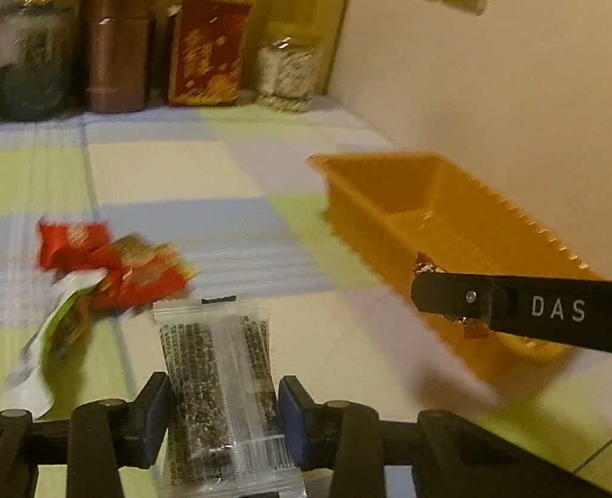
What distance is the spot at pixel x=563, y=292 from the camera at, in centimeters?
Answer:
11 centimeters
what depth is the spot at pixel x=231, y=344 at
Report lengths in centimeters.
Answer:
15 centimeters
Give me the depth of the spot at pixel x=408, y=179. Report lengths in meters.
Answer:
0.49 meters
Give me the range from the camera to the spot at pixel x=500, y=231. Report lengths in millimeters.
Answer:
461 millimeters
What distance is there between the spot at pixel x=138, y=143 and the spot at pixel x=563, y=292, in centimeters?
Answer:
50 centimeters
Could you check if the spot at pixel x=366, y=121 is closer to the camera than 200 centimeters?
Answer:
yes
